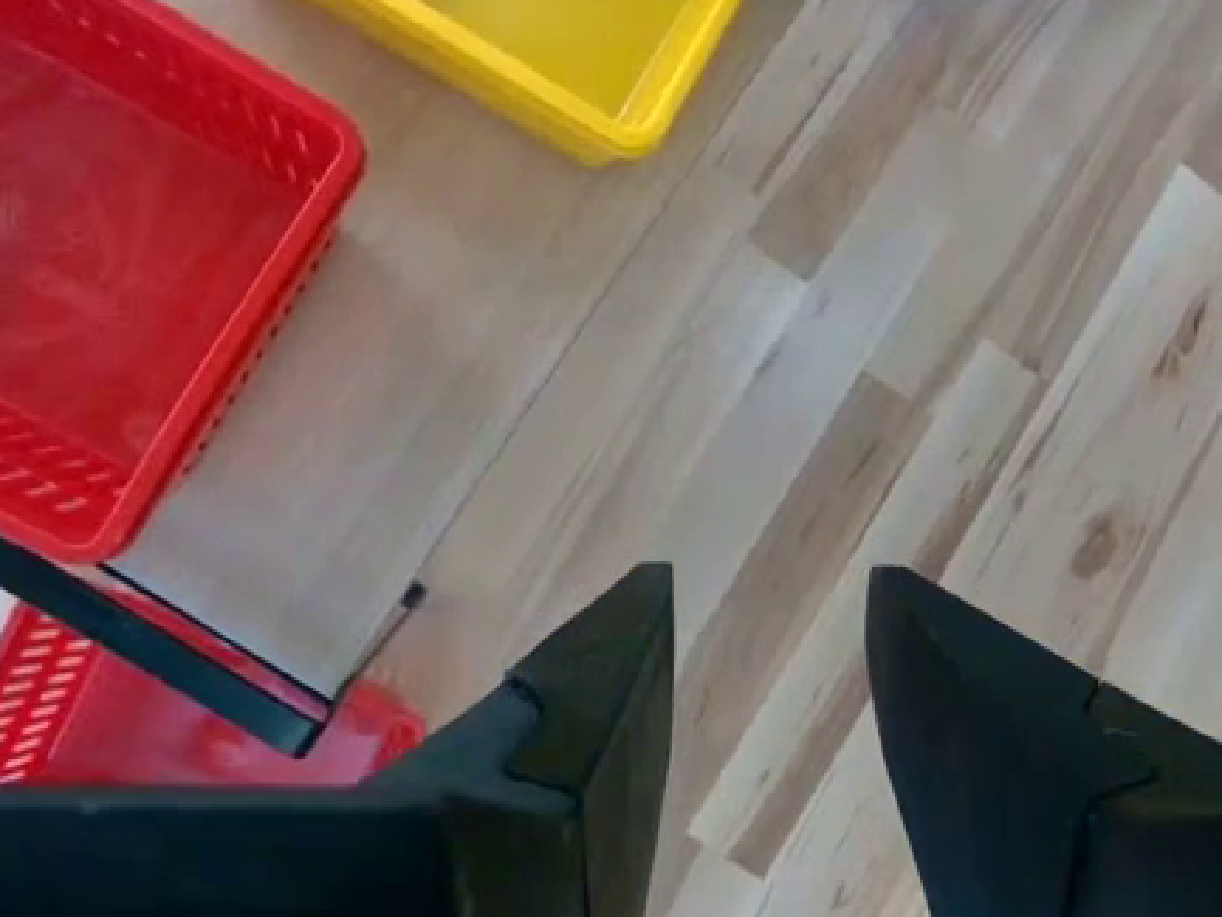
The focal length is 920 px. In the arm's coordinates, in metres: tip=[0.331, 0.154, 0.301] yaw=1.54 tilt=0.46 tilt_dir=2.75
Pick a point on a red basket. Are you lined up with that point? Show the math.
Red basket: at (32, 249)
Spot straight below the gripper: (609, 545)
Gap right in the picture ~ -0.166 m
Gap up in the picture ~ 0.084 m
Picture right, in the arm's axes = (cos(yaw), sin(yaw)) = (cos(1.54), sin(1.54)) = (0.031, 1.000)
Picture up, in the arm's axes = (-sin(yaw), cos(yaw)) = (-1.000, 0.031)
Move = gap right * picture right + gap up * picture up = -0.166 * (0.031, 1.000) + 0.084 * (-1.000, 0.031) = (-0.089, -0.163) m
Goal = tip + move = (0.331, 0.154) + (-0.089, -0.163) = (0.242, -0.009) m
Distance to move = sqrt((-0.089)**2 + (-0.163)**2) = 0.186 m
Lined up (within 0.02 m)? 0.186 >= 0.02, so no
